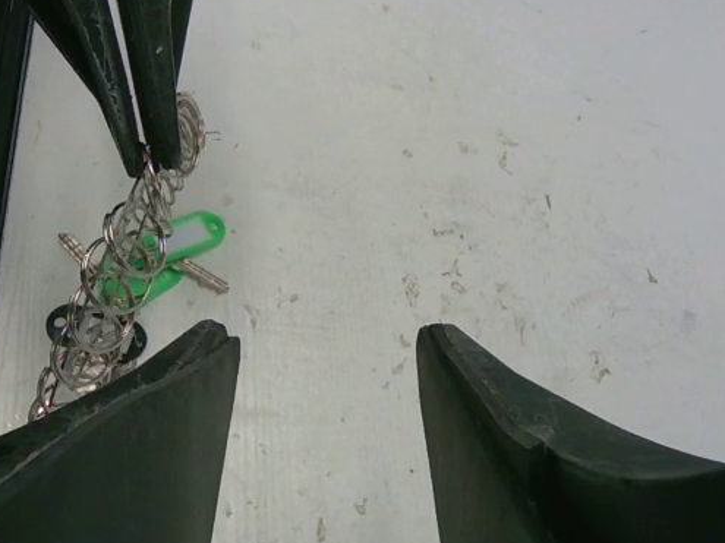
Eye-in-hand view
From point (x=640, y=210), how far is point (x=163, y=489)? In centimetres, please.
47.1 centimetres.
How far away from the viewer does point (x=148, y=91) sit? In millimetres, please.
163 millimetres.
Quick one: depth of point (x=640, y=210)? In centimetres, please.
48.7 centimetres.
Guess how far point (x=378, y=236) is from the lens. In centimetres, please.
39.6 centimetres.
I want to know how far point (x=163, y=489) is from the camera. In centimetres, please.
8.9 centimetres.
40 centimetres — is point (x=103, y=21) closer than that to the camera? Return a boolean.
True
